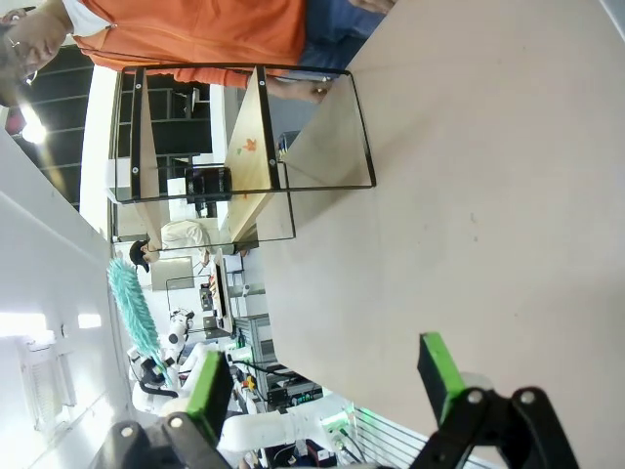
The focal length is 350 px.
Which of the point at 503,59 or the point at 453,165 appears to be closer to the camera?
the point at 503,59

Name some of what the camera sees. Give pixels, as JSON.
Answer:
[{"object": "shelf", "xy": [250, 146]}]

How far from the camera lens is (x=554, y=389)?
247 millimetres

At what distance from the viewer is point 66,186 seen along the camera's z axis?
4.53 meters

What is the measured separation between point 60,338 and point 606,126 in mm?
4005

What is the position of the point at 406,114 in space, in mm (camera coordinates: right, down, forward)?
(121, -163, 422)

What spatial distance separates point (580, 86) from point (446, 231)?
22.0cm

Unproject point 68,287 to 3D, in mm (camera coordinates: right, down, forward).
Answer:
(-2763, 527, 3288)

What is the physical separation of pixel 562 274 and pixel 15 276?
3218mm

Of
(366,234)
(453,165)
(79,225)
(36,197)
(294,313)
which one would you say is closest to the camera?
(453,165)

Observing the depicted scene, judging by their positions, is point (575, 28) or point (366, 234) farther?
point (366, 234)

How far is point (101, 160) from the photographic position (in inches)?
193.06

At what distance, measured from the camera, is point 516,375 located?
29.2cm

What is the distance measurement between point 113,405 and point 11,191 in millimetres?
3362

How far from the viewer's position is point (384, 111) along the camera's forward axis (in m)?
0.47

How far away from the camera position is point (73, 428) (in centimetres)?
256.6

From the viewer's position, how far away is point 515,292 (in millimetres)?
295

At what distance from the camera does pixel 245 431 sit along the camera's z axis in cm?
87.6
